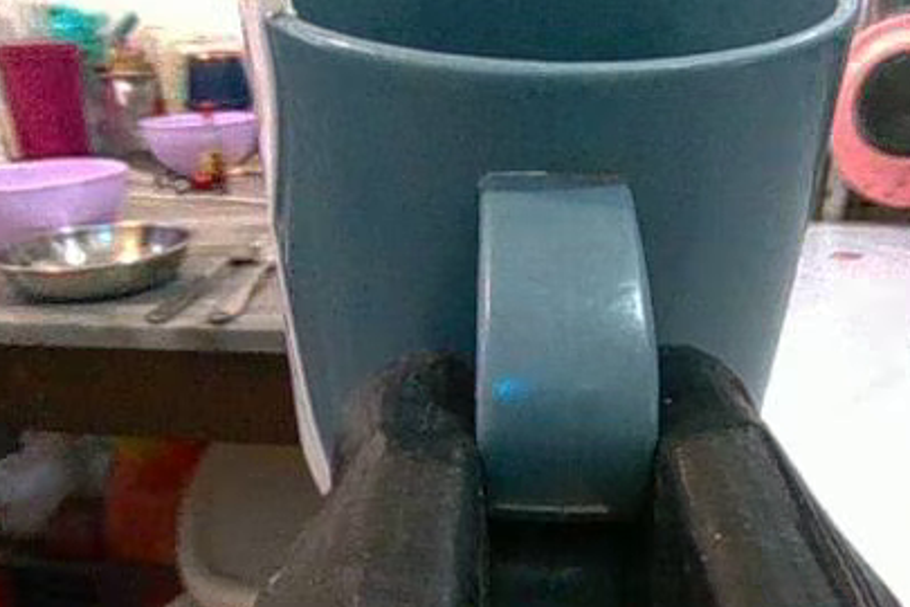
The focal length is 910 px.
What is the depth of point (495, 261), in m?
0.083
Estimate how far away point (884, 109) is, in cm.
71.5
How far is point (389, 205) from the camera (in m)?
0.099
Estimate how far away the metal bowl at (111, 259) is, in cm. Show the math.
True span: about 11.4 cm
Opposite edges: (5, 273), (185, 251)
Span in the image = sqrt((185 - 5)^2 + (273 - 251)^2) = 181 px
Depth = focal length * true span / span in the image = 910 * 11.4 / 181 = 57.3 cm
